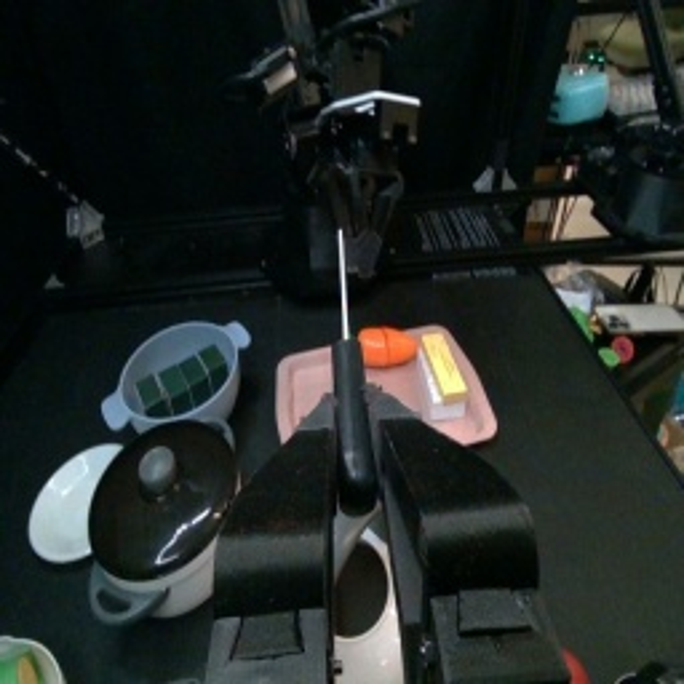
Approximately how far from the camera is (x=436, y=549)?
7.1 centimetres

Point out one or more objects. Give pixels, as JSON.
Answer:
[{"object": "pale pink tray", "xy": [321, 388]}, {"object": "knife", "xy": [354, 402]}]

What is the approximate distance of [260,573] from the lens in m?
0.071

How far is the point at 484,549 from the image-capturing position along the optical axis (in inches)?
2.80

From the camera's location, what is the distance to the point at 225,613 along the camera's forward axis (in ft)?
0.231

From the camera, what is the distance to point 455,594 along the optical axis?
0.071 meters
